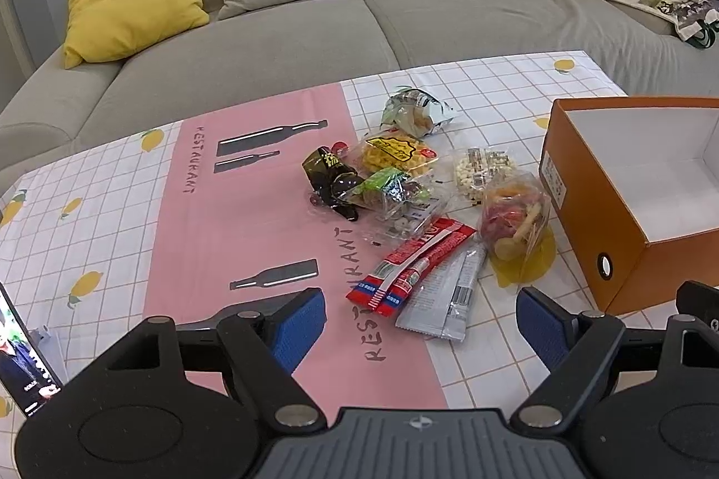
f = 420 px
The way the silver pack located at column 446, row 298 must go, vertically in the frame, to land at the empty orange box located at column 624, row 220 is up.
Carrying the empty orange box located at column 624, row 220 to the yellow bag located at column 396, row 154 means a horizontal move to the left in the frame.
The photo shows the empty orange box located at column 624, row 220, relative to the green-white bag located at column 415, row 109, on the right.
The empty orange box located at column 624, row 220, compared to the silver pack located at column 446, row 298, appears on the right side in the image.
